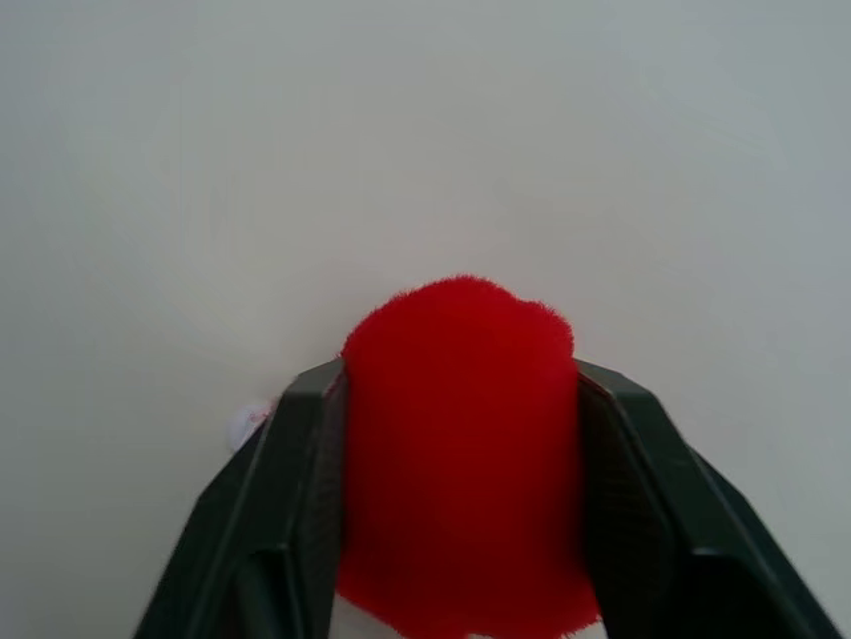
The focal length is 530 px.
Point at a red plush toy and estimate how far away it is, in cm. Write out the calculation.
Position in the image: (466, 462)
Edge pixels: (347, 457), (580, 457)
Size in pixels = 580 − 347 = 233 px
Physical size ≈ 3.4 cm
Depth = focal length × physical size ÷ size in pixels = 530 × 3.4 ÷ 233 = 7.7 cm
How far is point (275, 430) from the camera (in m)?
0.065
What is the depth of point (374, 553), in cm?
7.7
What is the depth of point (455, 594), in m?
0.074
